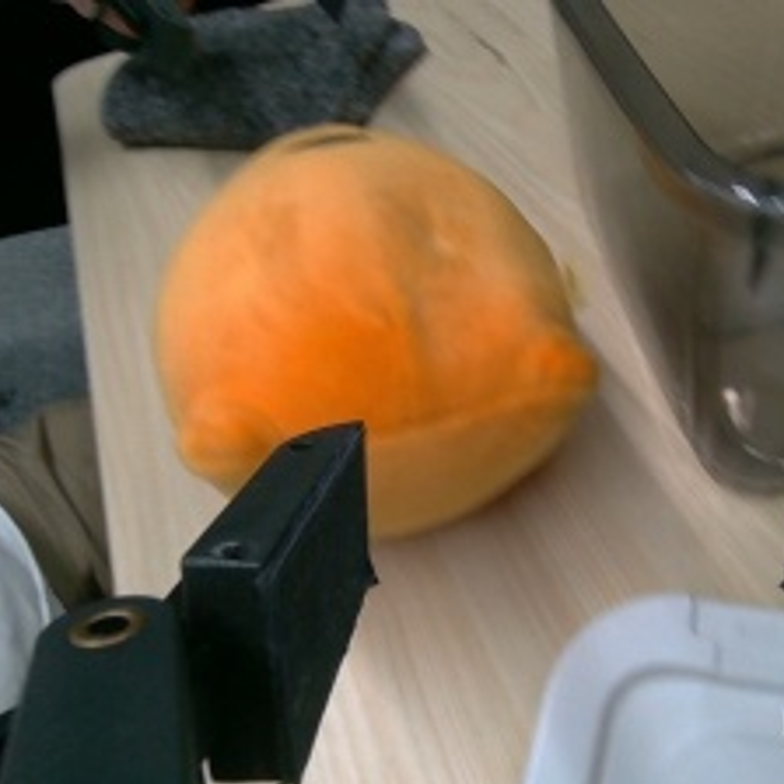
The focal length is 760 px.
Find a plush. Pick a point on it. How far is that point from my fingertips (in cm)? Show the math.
Where the fingertips would meet: at (567, 464), depth ≈ 11.2 cm
Plush: at (365, 302), depth ≈ 18.9 cm
Forward = object depth - fingertip depth = 18.9 - 11.2 = 7.7 cm
Right of the fingertips ≈ -4.4 cm
Down from the fingertips ≈ -3.6 cm
Distance = √(forward² + right² + down²) = √(7.7² + (-4.4)² + (-3.6)²) = 9.6 cm
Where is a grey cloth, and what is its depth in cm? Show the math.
Pixel: (281, 71)
Edges: (111, 85), (408, 69)
Size in pixels = √((408 - 111)² + (85 - 69)²) = 297 px
Physical size ≈ 17.2 cm
Distance = focal length · physical size / size in pixels = 760 · 17.2 / 297 = 44.0 cm
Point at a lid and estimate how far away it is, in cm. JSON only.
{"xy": [712, 740], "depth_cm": 20.4}
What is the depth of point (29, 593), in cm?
35.9
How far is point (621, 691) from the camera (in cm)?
20.6
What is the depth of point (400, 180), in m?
0.218
